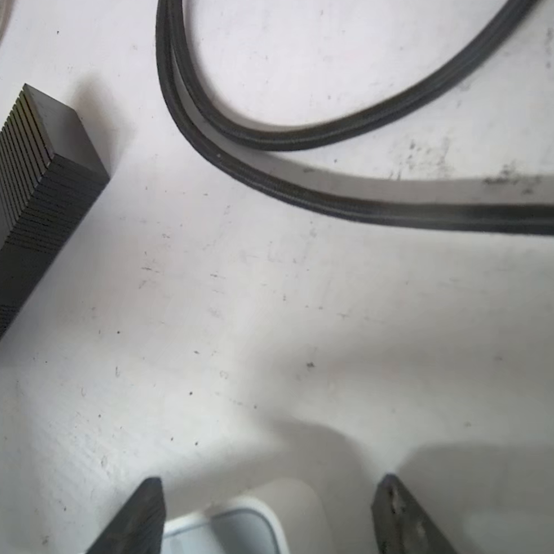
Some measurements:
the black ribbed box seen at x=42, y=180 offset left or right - Left: 10.3 cm.
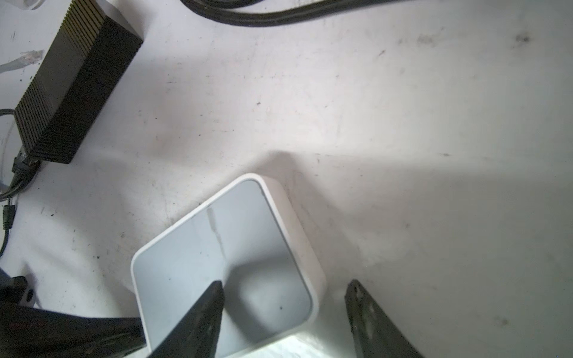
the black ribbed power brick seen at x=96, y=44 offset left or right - Left: 14.9 cm.
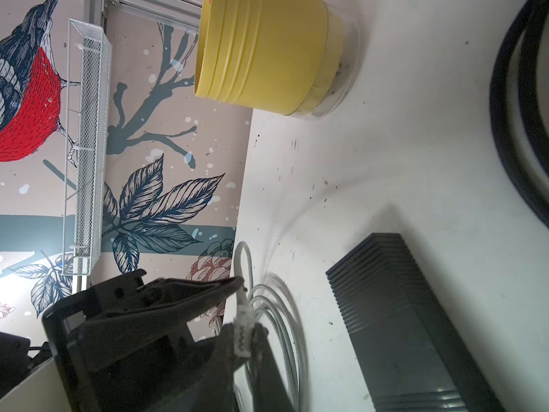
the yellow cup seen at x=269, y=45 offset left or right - Right: 2.6 cm.
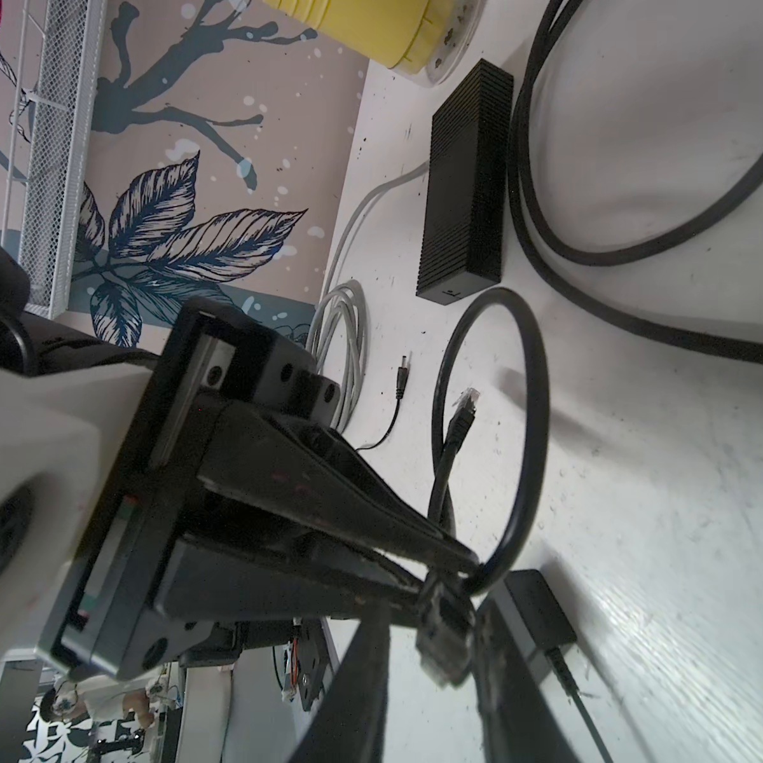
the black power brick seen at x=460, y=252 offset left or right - Right: 2.1 cm.
